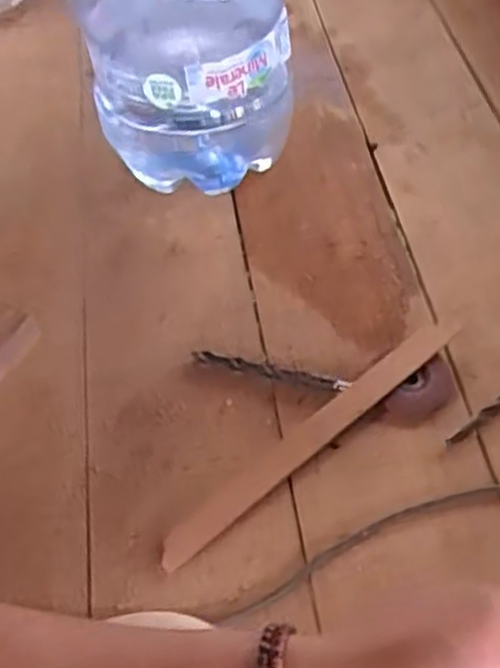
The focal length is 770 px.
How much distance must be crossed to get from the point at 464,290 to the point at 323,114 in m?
0.397

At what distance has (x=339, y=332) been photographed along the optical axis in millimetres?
840

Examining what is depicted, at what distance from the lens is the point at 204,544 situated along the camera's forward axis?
700mm

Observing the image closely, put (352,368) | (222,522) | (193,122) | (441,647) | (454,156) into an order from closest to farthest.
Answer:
(441,647)
(222,522)
(352,368)
(193,122)
(454,156)

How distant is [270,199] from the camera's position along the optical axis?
984mm

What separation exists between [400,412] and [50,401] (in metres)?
0.354

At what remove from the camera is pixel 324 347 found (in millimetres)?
825

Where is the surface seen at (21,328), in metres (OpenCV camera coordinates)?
(-0.207, -0.004, 0.713)

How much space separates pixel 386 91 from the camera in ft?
3.528

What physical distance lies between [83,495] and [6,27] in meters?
0.877

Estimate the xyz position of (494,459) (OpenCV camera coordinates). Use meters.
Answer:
(0.239, 0.123, 0.740)

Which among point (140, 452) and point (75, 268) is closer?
point (140, 452)

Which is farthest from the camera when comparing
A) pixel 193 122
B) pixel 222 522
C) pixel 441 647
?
pixel 193 122

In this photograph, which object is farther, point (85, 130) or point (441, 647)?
point (85, 130)

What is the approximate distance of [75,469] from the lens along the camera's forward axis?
757 millimetres

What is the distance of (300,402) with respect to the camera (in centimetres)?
78.5

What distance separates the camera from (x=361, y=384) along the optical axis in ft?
2.585

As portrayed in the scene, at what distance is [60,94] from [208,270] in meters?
0.468

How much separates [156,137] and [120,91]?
6.7cm

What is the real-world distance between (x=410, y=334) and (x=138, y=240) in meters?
0.359

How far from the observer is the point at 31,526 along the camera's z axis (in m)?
0.720

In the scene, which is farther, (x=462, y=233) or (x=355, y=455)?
(x=462, y=233)

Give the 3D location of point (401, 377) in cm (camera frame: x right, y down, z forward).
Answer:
(15.7, 4.5, 79.3)
